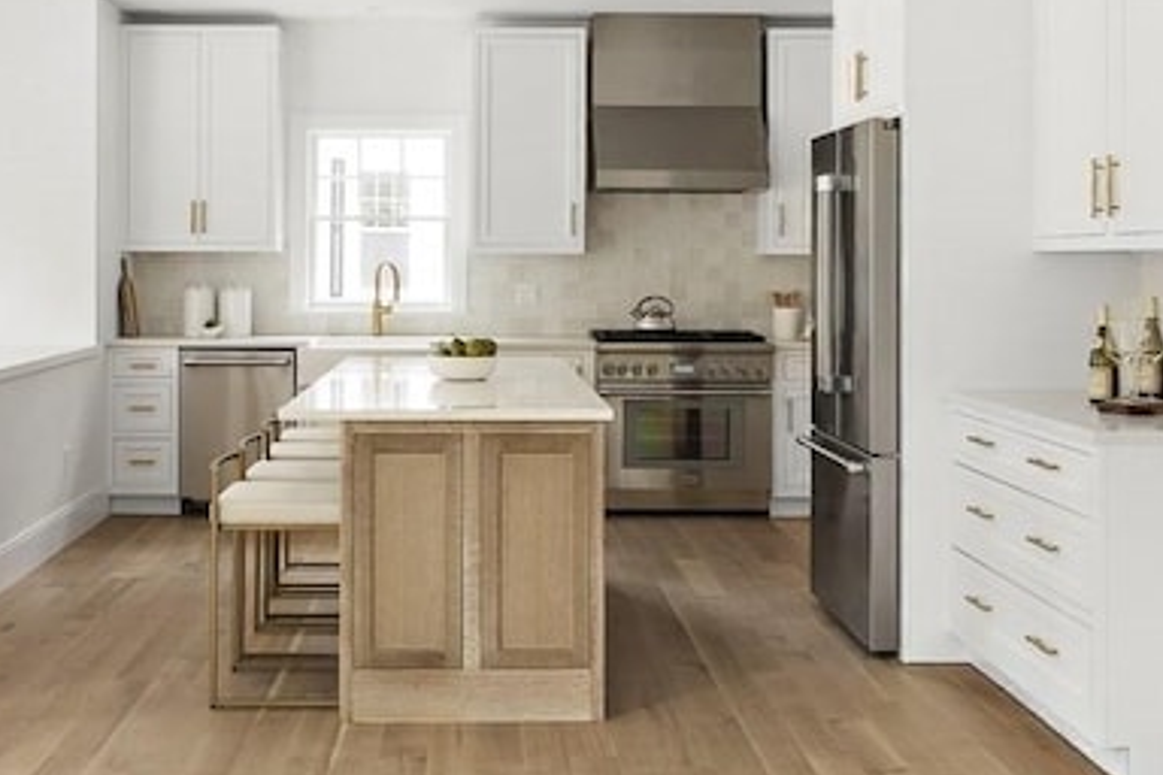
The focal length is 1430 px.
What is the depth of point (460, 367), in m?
4.62
